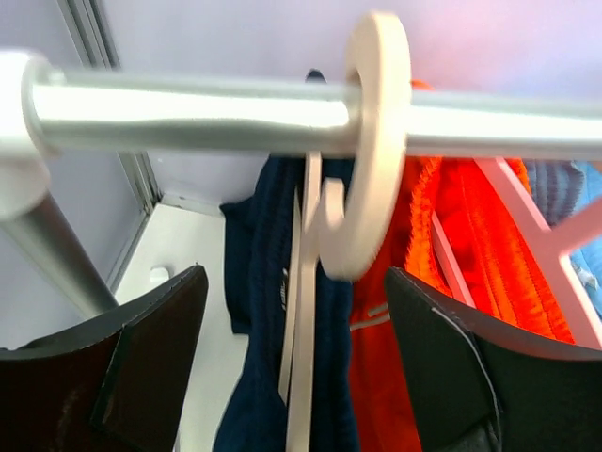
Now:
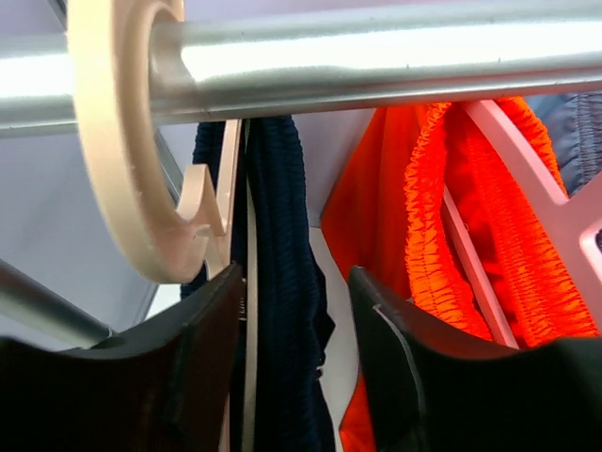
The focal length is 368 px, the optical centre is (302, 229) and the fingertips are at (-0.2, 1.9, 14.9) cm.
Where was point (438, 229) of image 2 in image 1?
[430, 242]
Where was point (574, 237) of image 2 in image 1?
[554, 256]
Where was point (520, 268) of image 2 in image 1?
[496, 277]
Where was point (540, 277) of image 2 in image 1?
[514, 285]
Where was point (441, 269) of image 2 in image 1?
[431, 275]
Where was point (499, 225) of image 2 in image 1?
[481, 242]
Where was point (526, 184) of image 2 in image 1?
[519, 216]
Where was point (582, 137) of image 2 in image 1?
[538, 176]
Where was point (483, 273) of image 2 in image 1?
[462, 280]
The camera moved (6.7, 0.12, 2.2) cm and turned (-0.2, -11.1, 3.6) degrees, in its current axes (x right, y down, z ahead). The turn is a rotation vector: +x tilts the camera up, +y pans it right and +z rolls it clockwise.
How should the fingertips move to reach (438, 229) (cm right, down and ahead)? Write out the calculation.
Match in image 1: (430, 242)
Lens distortion: small
Corrected for the turn = (430, 242) rotated by (0.2, 11.1, -3.6) degrees = (517, 231)
Shift in x = 517 - 438 = 79 px
Pixels from centre = 517 - 302 = 215 px
Depth = (focal length * move right - pixels from centre * move ahead) / shift = (368 * 6.7 - 215 * 2.2) / 79 = (2465.6 - 473) / 79 = 1992.6 / 79 = 25.2 cm
Right of the camera = (x - centre x) * depth / focal length = (438 - 302) * 25.2 / 368 = 9.3 cm
Down from the camera = (y - centre y) * depth / focal length = (229 - 229) * 25.2 / 368 = 0.0 cm
From the fingertips = (right, down, depth) - fingertips = (9.3, 0.0, 25.2) - (-0.2, 1.9, 14.9) = (9.5, -1.9, 10.3) cm
Between the fingers? no
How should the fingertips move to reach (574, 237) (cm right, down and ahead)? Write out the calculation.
Match in image 1: (554, 256)
Lens distortion: small
Corrected for the turn = (554, 256) rotated by (0.2, 11.1, -3.6) degrees = (678, 238)
Shift in x = 678 - 574 = 104 px
Pixels from centre = 678 - 302 = 376 px
Depth = (focal length * move right - pixels from centre * move ahead) / shift = (368 * 6.7 - 376 * 2.2) / 104 = (2465.6 - 827.2) / 104 = 1638.4 / 104 = 15.8 cm
Right of the camera = (x - centre x) * depth / focal length = (574 - 302) * 15.8 / 368 = 11.7 cm
Down from the camera = (y - centre y) * depth / focal length = (237 - 229) * 15.8 / 368 = 0.3 cm
From the fingertips = (right, down, depth) - fingertips = (11.7, 0.3, 15.8) - (-0.2, 1.9, 14.9) = (11.9, -1.6, 0.9) cm
Between the fingers? no
